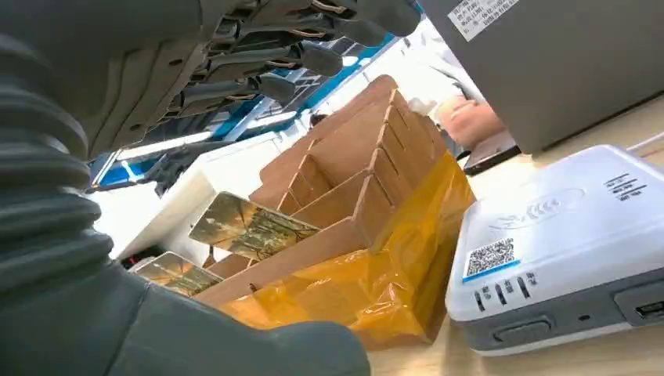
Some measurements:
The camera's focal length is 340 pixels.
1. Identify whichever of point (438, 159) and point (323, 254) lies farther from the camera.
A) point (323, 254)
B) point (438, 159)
B
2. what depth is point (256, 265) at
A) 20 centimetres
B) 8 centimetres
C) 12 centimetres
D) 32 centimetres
A
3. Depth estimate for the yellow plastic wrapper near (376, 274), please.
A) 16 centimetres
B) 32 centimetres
A
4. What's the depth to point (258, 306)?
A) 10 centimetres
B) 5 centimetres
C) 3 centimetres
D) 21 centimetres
D
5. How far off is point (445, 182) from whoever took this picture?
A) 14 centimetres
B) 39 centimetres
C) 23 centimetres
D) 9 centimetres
C
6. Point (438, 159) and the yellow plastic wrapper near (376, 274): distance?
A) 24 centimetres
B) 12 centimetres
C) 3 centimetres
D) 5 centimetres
B
